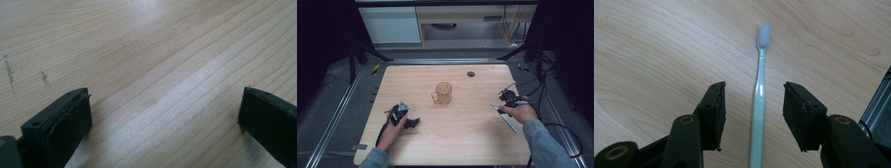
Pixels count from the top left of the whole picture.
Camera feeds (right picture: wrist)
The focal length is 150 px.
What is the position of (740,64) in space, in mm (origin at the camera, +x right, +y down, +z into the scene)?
(-1, -23, 175)

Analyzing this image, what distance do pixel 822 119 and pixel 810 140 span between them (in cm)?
1.2

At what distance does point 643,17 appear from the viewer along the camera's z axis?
0.544ft

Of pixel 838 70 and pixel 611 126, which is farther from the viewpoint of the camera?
pixel 838 70

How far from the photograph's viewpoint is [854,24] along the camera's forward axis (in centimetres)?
18.9

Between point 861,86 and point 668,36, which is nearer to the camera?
point 668,36

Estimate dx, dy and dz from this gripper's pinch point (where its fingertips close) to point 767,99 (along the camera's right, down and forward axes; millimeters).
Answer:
(21, 9, 66)

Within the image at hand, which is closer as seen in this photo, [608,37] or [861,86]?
[608,37]

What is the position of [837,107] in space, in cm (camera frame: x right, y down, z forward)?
(11.8, 2.8, 18.6)

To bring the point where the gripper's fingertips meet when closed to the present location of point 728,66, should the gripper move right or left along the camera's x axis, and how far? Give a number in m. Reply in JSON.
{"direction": "left", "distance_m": 0.024}

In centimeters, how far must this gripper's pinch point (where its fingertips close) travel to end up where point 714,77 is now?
7.4

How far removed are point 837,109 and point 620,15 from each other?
0.893 ft

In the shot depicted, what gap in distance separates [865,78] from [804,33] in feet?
0.317

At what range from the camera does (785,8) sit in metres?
0.181

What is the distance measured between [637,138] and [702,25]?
0.143 meters

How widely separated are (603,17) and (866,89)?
31.6cm

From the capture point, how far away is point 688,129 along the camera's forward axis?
0.064 metres

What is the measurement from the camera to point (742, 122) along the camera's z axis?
0.572 ft

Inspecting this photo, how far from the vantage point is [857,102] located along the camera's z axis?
0.189 m

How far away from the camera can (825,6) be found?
0.608 feet

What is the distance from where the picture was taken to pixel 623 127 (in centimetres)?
16.2

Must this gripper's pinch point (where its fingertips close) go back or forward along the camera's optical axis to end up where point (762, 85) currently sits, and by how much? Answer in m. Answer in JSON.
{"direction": "forward", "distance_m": 0.061}

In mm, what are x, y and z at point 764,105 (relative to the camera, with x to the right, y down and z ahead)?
(26, 25, 176)

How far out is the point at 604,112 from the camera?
0.160 meters

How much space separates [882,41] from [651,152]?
26.6 cm
